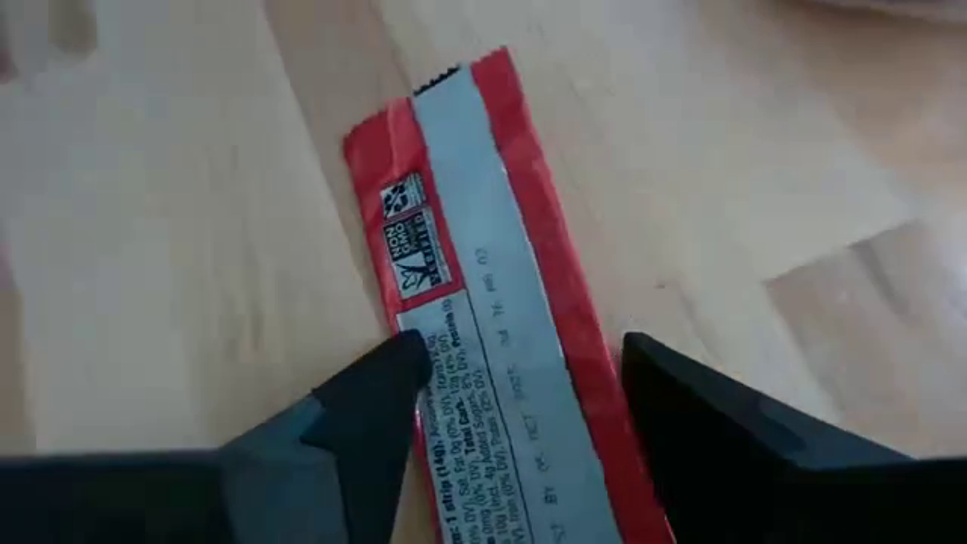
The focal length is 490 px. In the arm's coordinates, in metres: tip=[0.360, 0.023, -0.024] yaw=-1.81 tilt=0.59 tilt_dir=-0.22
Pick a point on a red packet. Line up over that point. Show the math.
Red packet: at (484, 287)
Going straight down, the gripper lands at: (530, 356)
Gap right in the picture ≈ -0.010 m
Gap up in the picture ≈ 0.013 m
Picture right, in the arm's axes = (cos(yaw), sin(yaw)) = (cos(-1.81), sin(-1.81)) = (-0.237, -0.972)
Picture up, in the arm's axes = (-sin(yaw), cos(yaw)) = (0.972, -0.237)
Move = gap right * picture right + gap up * picture up = -0.010 * (-0.237, -0.972) + 0.013 * (0.972, -0.237) = (0.015, 0.007) m
Target = tip + move = (0.360, 0.023) + (0.015, 0.007) = (0.375, 0.030) m
Length of the move = sqrt(0.015^2 + 0.007^2) = 0.017 m
Lined up before the move (within 0.02 m)? 0.017 < 0.02, so yes
